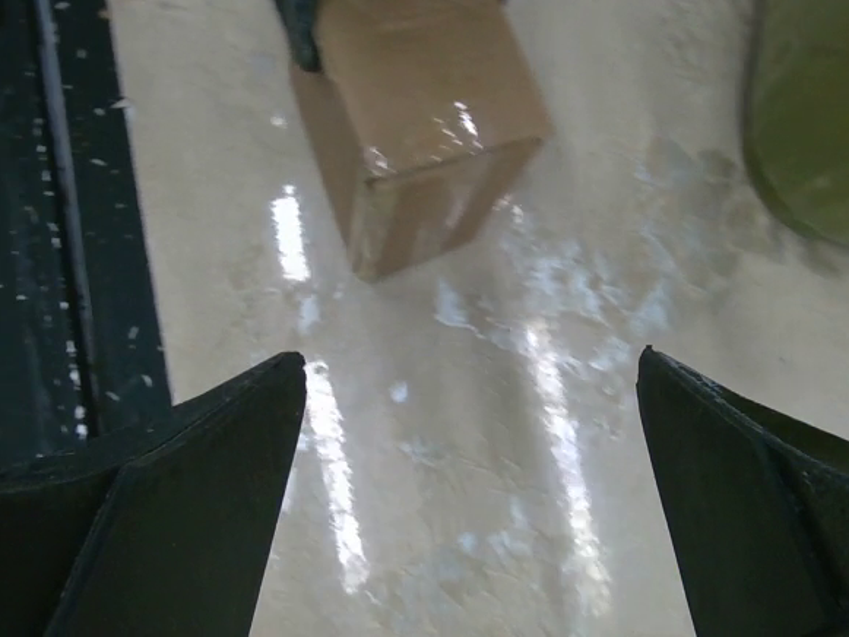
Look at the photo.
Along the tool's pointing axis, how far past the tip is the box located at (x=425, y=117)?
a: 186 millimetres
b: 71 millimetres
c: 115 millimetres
b
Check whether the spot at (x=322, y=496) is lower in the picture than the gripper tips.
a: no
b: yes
b
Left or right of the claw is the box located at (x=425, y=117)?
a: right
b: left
b
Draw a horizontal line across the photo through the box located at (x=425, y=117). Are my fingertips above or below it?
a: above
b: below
b
